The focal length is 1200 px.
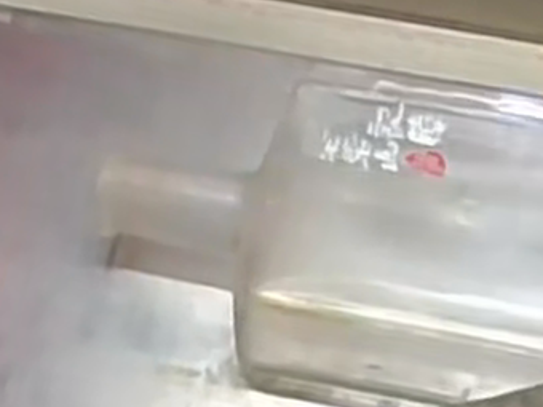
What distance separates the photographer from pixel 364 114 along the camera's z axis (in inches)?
15.53

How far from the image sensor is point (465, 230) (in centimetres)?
37.3

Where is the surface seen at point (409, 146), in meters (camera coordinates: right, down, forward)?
(0.045, -0.019, 0.388)

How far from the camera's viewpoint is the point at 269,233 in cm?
37.3

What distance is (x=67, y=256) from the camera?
0.422 meters

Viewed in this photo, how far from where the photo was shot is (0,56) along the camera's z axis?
1.565 ft

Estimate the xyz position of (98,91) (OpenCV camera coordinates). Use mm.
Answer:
(-65, -43, 461)

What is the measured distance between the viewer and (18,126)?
452 millimetres

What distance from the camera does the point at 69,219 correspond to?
1.407 ft

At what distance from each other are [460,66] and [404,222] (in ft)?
0.485

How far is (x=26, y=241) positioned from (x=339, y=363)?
12.3 centimetres

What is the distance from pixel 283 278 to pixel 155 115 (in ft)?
0.388

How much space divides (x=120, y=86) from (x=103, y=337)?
0.345 feet

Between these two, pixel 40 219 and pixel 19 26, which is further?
pixel 19 26

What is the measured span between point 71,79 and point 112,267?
0.084 m

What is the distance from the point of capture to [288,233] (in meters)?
0.372

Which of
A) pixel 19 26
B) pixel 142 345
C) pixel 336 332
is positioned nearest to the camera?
pixel 336 332

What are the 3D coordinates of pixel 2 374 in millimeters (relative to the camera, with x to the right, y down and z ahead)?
(-86, 55, 398)

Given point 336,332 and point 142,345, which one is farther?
point 142,345

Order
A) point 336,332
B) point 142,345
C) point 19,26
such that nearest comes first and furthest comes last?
point 336,332 → point 142,345 → point 19,26

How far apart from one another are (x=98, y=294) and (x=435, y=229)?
12.0cm

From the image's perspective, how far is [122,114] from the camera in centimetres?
45.7
